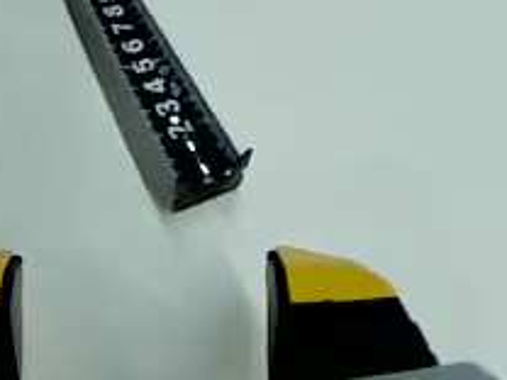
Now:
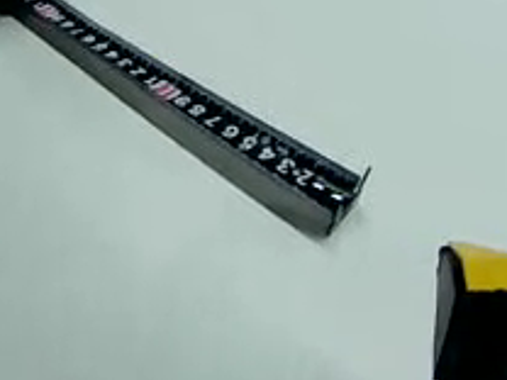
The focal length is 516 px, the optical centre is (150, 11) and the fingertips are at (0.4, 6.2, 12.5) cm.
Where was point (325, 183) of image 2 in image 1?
[198, 147]
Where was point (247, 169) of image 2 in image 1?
[126, 94]
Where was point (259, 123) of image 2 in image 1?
[168, 48]
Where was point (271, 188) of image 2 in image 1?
[137, 127]
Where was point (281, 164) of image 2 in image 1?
[164, 103]
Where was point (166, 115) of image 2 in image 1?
[82, 6]
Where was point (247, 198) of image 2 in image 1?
[115, 126]
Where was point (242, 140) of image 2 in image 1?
[139, 59]
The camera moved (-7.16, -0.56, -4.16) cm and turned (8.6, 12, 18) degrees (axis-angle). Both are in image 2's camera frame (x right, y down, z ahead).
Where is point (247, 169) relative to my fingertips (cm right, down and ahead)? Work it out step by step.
Match in image 1: (126, 94)
Lens distortion: small
Without the rotation = (126, 94) rotated by (-8.6, -12, -18) degrees = (55, 200)
Disparity in x = 55 - 247 = -192 px
Pixels from centre = 55 - 150 = -95 px
Depth = (focal length * move right - pixels from centre * move ahead) / disparity = (516 * (-7.16) - (-95) * (-4.16)) / (-192) = (-3694.56 - 395.2) / (-192) = -4089.76 / (-192) = 21.3 cm
Right of the camera ~ 4.2 cm
Down from the camera ~ 6.8 cm
Offset = (right, down, depth) - fingertips = (4.2, 6.8, 21.3) - (0.4, 6.2, 12.5) = (3.8, 0.6, 8.8) cm
Would closing now pinch that exact spot? no
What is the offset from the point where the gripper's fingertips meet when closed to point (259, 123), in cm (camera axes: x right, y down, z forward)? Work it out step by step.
Match in image 1: (168, 48)
Lens distortion: small
Without the rotation = (168, 48) rotated by (-8.6, -12, -18) degrees = (83, 137)
Disparity in x = 83 - 259 = -176 px
Pixels from centre = 83 - 150 = -67 px
Depth = (focal length * move right - pixels from centre * move ahead) / disparity = (516 * (-7.16) - (-67) * (-4.16)) / (-176) = (-3694.56 - 278.72) / (-176) = -3973.28 / (-176) = 22.6 cm
Right of the camera ~ 4.9 cm
Down from the camera ~ 5.0 cm
Offset = (right, down, depth) - fingertips = (4.9, 5.0, 22.6) - (0.4, 6.2, 12.5) = (4.5, -1.2, 10.1) cm
Would closing now pinch that exact spot? no
